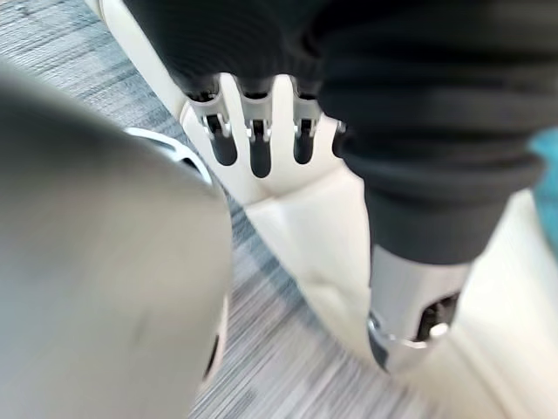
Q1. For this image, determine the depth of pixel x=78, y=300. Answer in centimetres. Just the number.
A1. 12.3

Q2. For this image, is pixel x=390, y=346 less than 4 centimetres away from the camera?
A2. Nope

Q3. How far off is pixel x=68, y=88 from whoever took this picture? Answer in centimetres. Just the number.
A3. 50.9

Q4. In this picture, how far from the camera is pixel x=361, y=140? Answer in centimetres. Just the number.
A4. 6.3

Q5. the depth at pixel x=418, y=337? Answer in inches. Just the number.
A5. 3.0

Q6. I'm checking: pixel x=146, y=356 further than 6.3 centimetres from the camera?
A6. Yep

